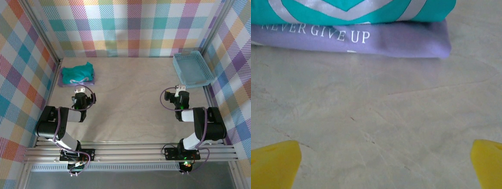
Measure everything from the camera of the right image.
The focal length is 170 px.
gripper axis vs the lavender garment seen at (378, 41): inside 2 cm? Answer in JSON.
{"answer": false}
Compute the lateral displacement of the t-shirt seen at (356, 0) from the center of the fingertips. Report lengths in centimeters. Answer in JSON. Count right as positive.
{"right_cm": -2.4}
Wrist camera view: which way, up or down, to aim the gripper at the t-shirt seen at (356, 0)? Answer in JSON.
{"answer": "up"}
